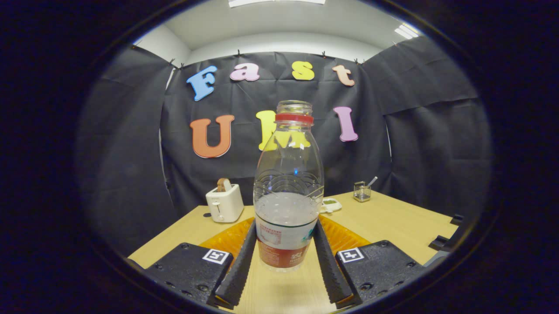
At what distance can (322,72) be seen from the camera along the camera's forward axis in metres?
0.980

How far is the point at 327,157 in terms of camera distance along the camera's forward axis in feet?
3.014

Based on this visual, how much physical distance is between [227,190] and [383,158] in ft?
3.876

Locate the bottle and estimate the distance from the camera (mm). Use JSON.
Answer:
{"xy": [288, 192], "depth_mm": 99}

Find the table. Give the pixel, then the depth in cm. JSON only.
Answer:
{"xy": [393, 222], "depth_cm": 40.4}

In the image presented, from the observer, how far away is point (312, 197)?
0.341ft

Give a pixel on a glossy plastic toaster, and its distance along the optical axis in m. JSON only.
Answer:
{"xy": [224, 203], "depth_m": 0.554}

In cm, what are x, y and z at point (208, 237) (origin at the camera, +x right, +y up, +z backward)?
(-29.9, -33.9, -43.4)

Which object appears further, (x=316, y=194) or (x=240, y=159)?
(x=240, y=159)

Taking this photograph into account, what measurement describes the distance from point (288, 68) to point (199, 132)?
90.4 cm

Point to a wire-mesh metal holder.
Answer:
(362, 192)

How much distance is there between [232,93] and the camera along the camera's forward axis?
2.851 feet

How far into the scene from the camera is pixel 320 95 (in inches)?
37.63

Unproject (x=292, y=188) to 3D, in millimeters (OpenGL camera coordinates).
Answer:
(6, -21, -99)

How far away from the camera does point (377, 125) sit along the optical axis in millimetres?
992

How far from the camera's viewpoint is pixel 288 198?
0.100m

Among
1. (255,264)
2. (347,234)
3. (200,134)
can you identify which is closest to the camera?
(347,234)

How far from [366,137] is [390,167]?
39.8cm

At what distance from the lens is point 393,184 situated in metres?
0.967

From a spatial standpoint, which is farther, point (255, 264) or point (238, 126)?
point (238, 126)

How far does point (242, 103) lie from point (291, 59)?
27.61 inches
